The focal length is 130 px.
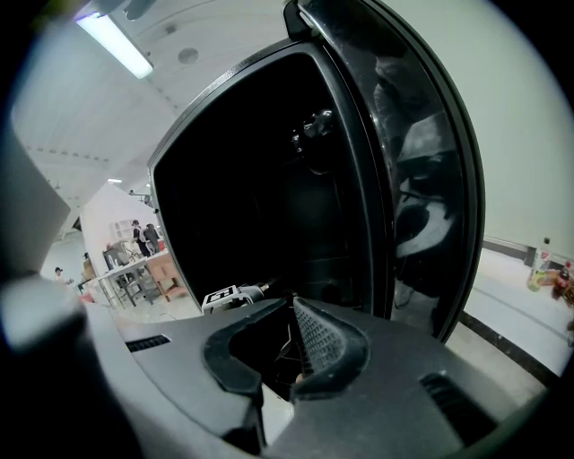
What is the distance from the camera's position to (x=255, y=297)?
205 millimetres

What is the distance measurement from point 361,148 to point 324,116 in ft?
0.227

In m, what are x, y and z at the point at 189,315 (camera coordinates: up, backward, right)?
(-1.204, -1.484, -1.422)

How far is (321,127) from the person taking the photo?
0.413ft

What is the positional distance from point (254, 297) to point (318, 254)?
297 millimetres

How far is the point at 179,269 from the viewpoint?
24.6 centimetres

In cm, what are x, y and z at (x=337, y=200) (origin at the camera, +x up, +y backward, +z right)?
(8.9, -38.7, 14.2)

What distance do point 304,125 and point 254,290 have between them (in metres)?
0.250

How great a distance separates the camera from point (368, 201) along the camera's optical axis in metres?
0.096

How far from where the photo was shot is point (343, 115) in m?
0.084

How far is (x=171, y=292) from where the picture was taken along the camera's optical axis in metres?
1.820

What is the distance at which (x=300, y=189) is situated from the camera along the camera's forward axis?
1.395 feet

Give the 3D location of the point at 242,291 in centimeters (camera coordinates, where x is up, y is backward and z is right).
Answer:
(-10.4, -21.1, -8.0)

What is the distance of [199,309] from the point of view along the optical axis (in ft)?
0.872

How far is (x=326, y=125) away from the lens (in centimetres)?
12.1
